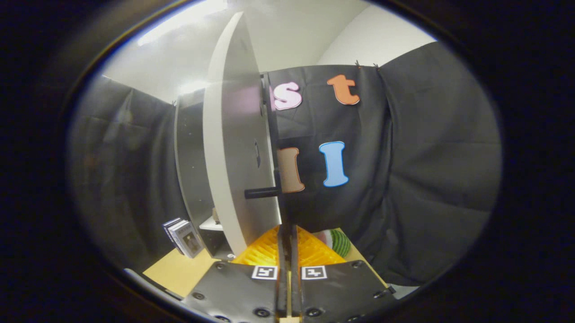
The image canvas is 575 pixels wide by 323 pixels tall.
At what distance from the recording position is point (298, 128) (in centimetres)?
84.8

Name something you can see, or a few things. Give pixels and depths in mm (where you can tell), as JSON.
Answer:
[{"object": "light wooden table", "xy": [179, 272]}, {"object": "short black handle", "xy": [261, 193]}, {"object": "shoe cabinet", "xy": [191, 157], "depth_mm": 493}, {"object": "pale shelf", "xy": [211, 224], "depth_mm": 476}]

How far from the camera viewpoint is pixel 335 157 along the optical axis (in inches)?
32.92

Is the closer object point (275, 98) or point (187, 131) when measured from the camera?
point (187, 131)

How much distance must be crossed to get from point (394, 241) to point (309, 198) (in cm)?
75.3

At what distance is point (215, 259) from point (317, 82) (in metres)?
1.37

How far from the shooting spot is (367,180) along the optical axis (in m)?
0.81

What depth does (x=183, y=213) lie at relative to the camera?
855 mm

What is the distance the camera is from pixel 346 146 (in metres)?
0.82

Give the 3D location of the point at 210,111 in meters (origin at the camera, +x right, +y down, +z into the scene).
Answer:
(-0.057, -0.045, 0.085)

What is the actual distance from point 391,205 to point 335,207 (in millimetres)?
398

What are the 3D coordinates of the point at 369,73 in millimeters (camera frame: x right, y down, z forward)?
(537, -745, 702)

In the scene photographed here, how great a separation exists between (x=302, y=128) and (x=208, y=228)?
76.3 cm

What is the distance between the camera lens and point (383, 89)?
70.4 cm

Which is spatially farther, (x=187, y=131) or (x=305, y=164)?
(x=305, y=164)

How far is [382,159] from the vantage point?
2.593ft

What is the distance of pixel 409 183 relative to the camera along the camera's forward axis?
65.0 centimetres

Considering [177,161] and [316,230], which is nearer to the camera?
[177,161]
